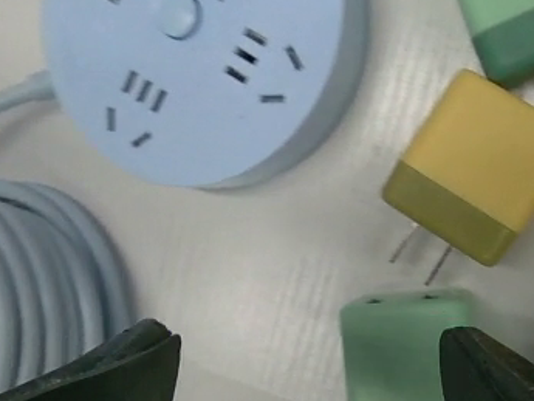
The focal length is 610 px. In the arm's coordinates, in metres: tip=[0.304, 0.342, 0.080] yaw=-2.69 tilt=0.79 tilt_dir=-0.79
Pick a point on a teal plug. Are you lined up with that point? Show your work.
Teal plug: at (390, 330)
Going straight down, the gripper lands at: (352, 304)
Offset right in the picture ≈ 0.013 m
Offset up in the picture ≈ -0.006 m
Picture right, in the arm's axes = (cos(yaw), sin(yaw)) = (cos(-2.69), sin(-2.69)) = (-0.900, -0.436)
Picture up, in the arm's axes = (-sin(yaw), cos(yaw)) = (0.436, -0.900)
Move = offset right × picture right + offset up × picture up = 0.013 × (-0.900, -0.436) + (-0.006) × (0.436, -0.900) = (-0.014, 0.000) m
New position = tip + move = (0.304, 0.342) + (-0.014, 0.000) = (0.290, 0.342) m
Length of the move = √((-0.014)² + 0.000²) = 0.014 m
Lined up (within 0.02 m)? 0.014 < 0.02, so yes
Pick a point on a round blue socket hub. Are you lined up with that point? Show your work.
Round blue socket hub: at (205, 23)
Going straight down, the gripper lands at: (352, 304)
Offset right in the picture ≈ -0.047 m
Offset up in the picture ≈ 0.087 m
Picture right, in the arm's axes = (cos(yaw), sin(yaw)) = (cos(-2.69), sin(-2.69)) = (-0.900, -0.436)
Picture up, in the arm's axes = (-sin(yaw), cos(yaw)) = (0.436, -0.900)
Move = offset right × picture right + offset up × picture up = -0.047 × (-0.900, -0.436) + 0.087 × (0.436, -0.900) = (0.080, -0.058) m
New position = tip + move = (0.304, 0.342) + (0.080, -0.058) = (0.384, 0.284) m
Length of the move = √(0.080² + (-0.058)²) = 0.099 m
Lined up (within 0.02 m)? 0.099 ≥ 0.02, so no
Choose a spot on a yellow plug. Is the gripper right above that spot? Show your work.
Yellow plug: at (486, 158)
Going straight down, the gripper lands at: (352, 304)
Offset right in the picture ≈ 0.039 m
Offset up in the picture ≈ 0.046 m
Picture right, in the arm's axes = (cos(yaw), sin(yaw)) = (cos(-2.69), sin(-2.69)) = (-0.900, -0.436)
Picture up, in the arm's axes = (-sin(yaw), cos(yaw)) = (0.436, -0.900)
Move = offset right × picture right + offset up × picture up = 0.039 × (-0.900, -0.436) + 0.046 × (0.436, -0.900) = (-0.015, -0.058) m
New position = tip + move = (0.304, 0.342) + (-0.015, -0.058) = (0.289, 0.284) m
Length of the move = √((-0.015)² + (-0.058)²) = 0.060 m
Lined up (within 0.02 m)? 0.060 ≥ 0.02, so no
